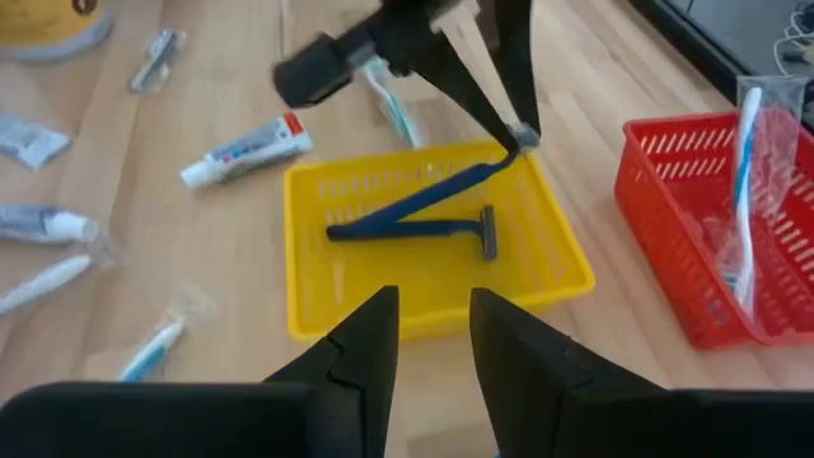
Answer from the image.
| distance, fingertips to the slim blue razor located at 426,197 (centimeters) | 15.0 |
